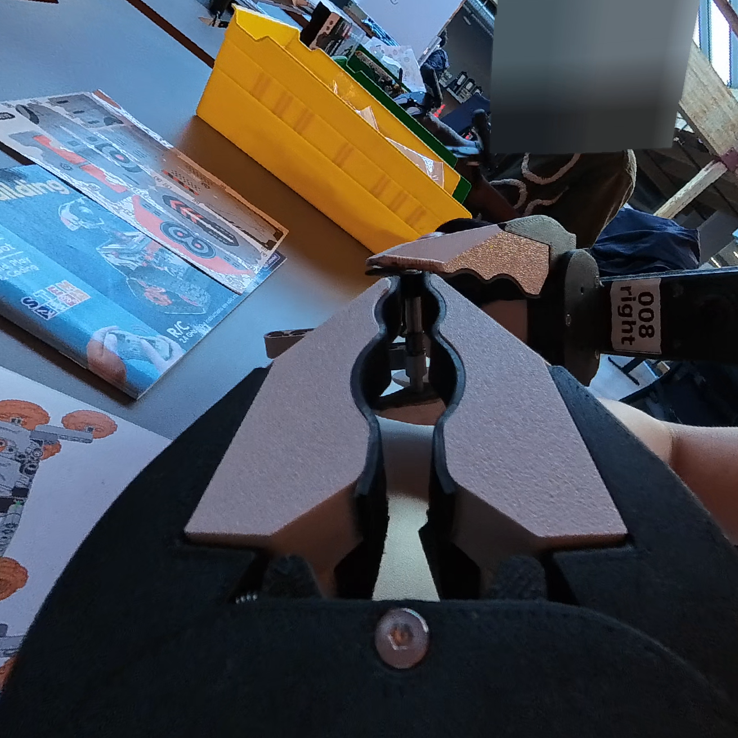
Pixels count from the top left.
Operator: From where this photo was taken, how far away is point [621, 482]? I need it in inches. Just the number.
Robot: 2.7
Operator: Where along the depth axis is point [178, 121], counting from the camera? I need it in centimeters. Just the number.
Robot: 39.7
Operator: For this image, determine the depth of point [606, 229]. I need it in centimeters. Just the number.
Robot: 133.0
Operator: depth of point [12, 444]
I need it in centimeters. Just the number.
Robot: 16.4
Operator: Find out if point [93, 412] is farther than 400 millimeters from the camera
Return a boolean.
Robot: false
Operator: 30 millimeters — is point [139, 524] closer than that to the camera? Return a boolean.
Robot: false
